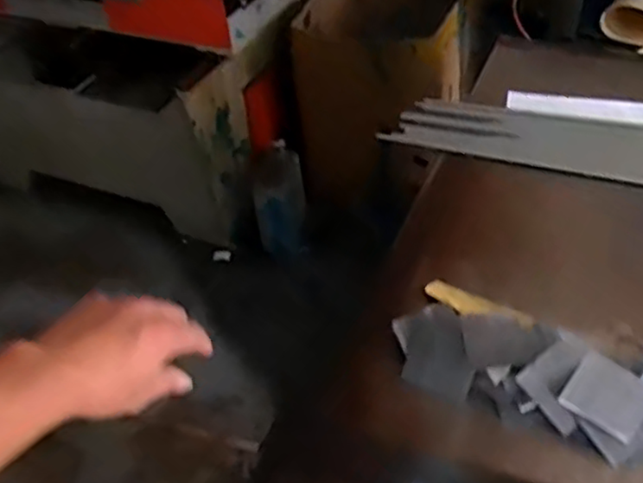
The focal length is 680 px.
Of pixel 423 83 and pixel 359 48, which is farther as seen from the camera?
pixel 359 48

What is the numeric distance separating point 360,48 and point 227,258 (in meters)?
0.73

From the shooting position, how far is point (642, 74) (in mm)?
1210

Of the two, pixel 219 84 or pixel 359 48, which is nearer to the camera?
pixel 219 84

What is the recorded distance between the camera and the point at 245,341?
1.81m

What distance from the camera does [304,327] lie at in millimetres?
1885

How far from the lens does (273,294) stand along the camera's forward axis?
6.134 feet

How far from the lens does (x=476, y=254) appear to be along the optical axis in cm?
85.8

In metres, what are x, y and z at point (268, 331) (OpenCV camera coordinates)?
(-0.143, 0.243, 1.838)

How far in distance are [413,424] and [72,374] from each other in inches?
13.88

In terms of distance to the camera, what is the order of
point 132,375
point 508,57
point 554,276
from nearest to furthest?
point 132,375, point 554,276, point 508,57

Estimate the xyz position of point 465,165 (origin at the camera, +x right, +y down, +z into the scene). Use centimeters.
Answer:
(18.9, -9.9, 89.6)

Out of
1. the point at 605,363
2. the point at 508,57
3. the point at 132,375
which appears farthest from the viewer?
the point at 508,57

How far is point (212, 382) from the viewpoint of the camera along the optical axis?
1.74 m

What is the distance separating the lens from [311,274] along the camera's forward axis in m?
1.91

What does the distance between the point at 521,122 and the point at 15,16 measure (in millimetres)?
1130

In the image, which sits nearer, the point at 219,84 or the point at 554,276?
the point at 554,276

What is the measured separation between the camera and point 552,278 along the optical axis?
2.716ft

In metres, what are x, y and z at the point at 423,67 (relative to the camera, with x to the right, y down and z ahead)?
(0.243, -0.414, 1.633)

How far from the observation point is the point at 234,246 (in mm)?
1901

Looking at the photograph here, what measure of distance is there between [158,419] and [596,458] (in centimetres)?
118.9

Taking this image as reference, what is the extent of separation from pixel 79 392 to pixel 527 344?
436 millimetres

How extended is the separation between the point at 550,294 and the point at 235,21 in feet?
3.39
